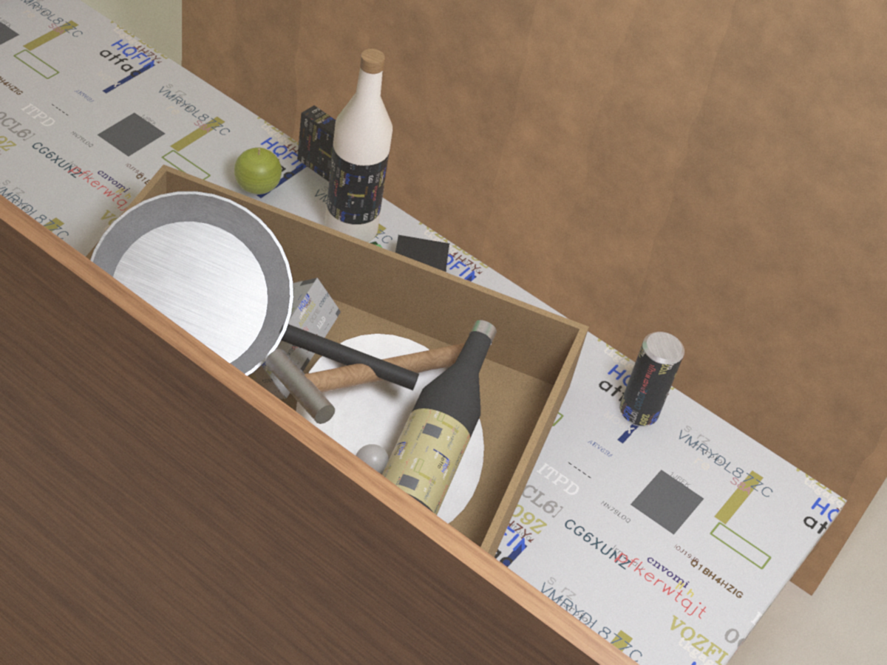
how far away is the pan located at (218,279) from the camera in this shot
1.73 meters
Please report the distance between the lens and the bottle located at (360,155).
1.89 meters
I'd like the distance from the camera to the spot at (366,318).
1.92 meters
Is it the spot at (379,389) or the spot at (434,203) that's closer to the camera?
The spot at (379,389)
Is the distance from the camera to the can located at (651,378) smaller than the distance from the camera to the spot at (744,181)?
Yes
